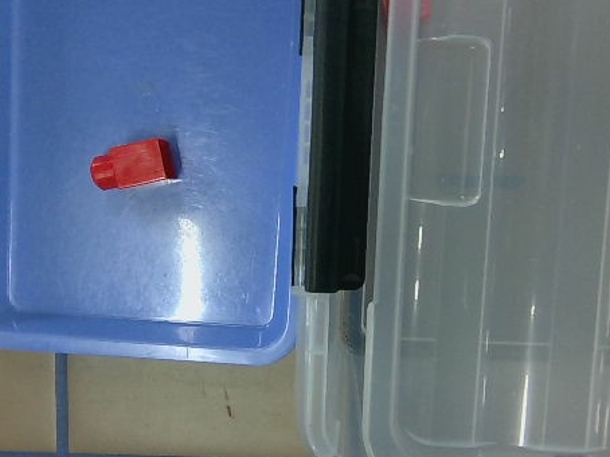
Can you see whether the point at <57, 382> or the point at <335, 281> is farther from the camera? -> Farther: the point at <57, 382>
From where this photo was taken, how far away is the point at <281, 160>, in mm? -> Approximately 490 millimetres.
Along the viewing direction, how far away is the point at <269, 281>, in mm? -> The camera is 499 millimetres from the point at <269, 281>.
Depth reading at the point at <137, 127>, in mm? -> Estimated at 493 millimetres.
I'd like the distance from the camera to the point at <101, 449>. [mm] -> 516 millimetres from the camera.
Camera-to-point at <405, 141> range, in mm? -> It's roughly 313 millimetres from the lens.
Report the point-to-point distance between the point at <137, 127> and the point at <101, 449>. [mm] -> Around 267 millimetres.
